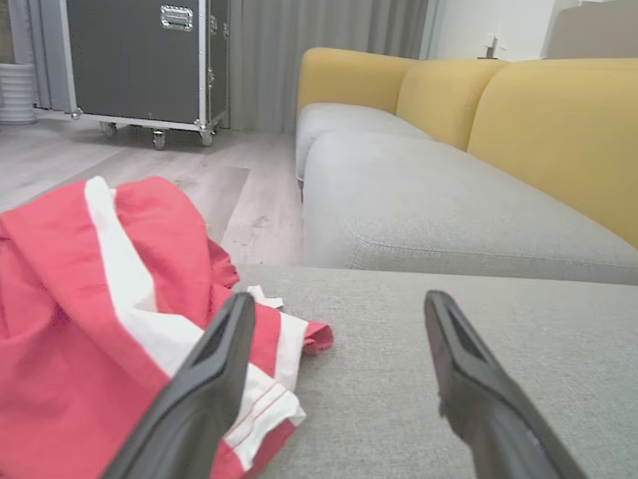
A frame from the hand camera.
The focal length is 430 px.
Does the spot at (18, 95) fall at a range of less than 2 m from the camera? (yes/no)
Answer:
no
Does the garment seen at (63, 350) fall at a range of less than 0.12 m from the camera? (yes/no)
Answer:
no
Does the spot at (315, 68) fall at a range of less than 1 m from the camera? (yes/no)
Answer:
no
